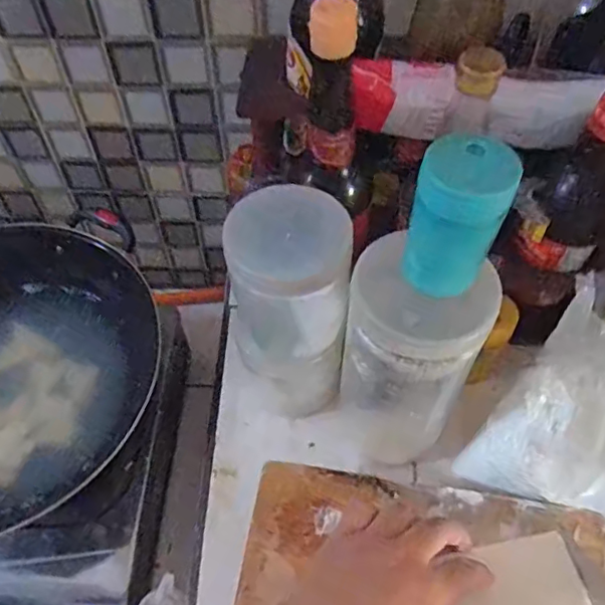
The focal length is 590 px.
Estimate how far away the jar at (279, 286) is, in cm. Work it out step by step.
Opposite edges: (289, 183), (289, 417)
True size ≈ 18.8 cm
Size in the image = 417 - 183 = 234 px
Distance = focal length * true size / size in the image = 590 * 18.8 / 234 = 47.4 cm
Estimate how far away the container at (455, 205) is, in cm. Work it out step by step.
Opposite edges: (482, 135), (429, 295)
True size ≈ 9.4 cm
Size in the image = sqrt((482 - 429)^2 + (295 - 135)^2) = 169 px
Distance = focal length * true size / size in the image = 590 * 9.4 / 169 = 32.8 cm
